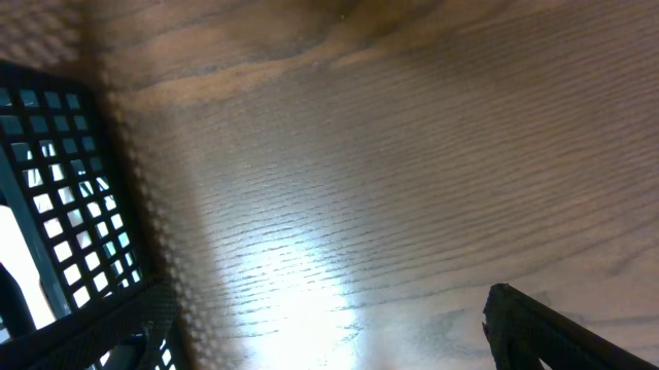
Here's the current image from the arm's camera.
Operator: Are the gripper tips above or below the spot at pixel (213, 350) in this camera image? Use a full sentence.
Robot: In the camera image, the gripper tips are above the spot at pixel (213, 350).
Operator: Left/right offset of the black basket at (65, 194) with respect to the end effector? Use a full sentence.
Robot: The left-right offset of the black basket at (65, 194) with respect to the end effector is 13 cm to the left.
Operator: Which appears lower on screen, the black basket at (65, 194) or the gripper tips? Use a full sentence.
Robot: In the image, the gripper tips appear lower than the black basket at (65, 194).
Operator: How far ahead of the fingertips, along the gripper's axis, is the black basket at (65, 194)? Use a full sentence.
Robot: Measured along the approach axis, the fingertips are short of the black basket at (65, 194) by 8 cm.
